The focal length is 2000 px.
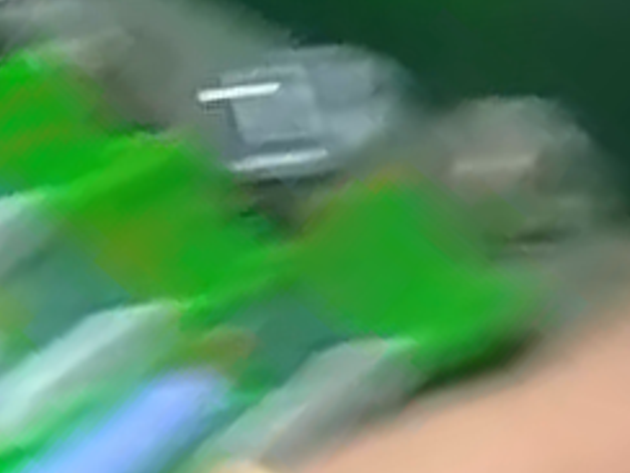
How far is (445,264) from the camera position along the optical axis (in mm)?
478

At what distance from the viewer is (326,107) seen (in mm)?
507

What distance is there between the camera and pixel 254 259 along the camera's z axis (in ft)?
1.56

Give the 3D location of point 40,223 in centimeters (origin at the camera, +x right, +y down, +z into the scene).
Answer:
(-6.6, -0.3, 48.8)

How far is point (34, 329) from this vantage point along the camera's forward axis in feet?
1.52

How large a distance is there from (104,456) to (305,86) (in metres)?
0.12

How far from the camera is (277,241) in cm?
48.2

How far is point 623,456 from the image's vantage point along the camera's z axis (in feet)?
1.21

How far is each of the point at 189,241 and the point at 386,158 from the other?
0.06 m

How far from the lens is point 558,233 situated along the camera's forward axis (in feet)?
1.63

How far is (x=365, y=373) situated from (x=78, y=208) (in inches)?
3.62

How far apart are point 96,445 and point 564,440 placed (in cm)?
11.9

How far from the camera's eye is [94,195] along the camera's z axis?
0.49 meters

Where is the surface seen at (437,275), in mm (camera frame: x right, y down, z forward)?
(29, 9, 475)

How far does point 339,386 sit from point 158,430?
0.134 ft

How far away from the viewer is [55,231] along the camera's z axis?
48.5cm

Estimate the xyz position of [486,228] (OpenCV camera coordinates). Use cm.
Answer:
(4.2, -0.2, 48.9)
